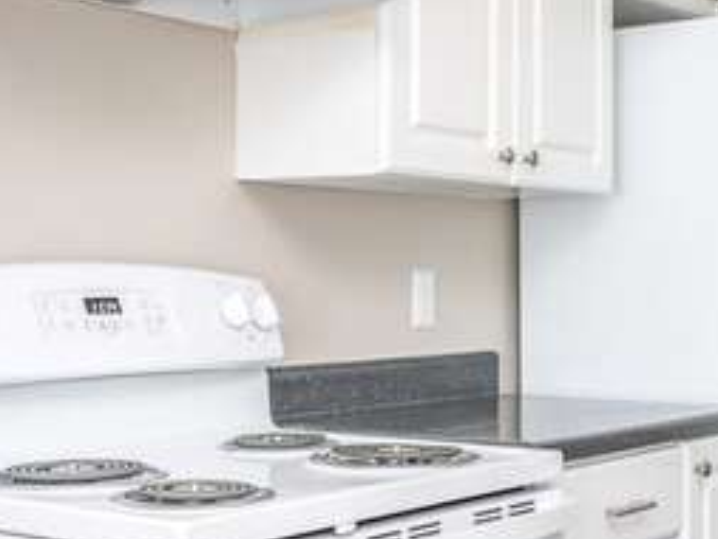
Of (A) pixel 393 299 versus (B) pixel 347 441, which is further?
(A) pixel 393 299

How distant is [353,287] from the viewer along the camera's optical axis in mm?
2702

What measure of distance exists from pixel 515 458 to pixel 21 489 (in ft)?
2.26

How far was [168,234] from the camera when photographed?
232 cm

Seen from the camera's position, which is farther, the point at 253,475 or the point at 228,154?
the point at 228,154

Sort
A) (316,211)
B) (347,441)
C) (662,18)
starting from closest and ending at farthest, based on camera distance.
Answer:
(347,441)
(316,211)
(662,18)

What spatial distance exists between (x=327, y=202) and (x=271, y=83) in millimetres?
308

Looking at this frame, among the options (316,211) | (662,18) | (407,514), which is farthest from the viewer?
(662,18)

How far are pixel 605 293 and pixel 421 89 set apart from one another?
2.64ft

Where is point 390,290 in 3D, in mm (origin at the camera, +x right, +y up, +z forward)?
(62, -42, 2796)

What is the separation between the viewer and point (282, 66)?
240 cm

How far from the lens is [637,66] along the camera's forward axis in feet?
9.64

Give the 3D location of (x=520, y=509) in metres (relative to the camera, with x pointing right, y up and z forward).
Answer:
(0.22, -0.33, 1.95)

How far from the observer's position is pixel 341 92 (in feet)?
7.63

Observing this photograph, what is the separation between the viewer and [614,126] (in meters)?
2.93

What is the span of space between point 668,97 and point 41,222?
4.46 feet

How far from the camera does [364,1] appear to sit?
230 cm

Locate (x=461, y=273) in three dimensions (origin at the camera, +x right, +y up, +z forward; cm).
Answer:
(21, -1, 298)

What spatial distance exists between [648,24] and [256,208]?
1199mm

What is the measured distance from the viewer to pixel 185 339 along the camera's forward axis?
2216mm

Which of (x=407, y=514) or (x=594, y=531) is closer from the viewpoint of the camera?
(x=407, y=514)

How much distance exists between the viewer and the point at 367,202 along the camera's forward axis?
9.01 ft

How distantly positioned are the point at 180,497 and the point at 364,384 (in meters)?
1.09
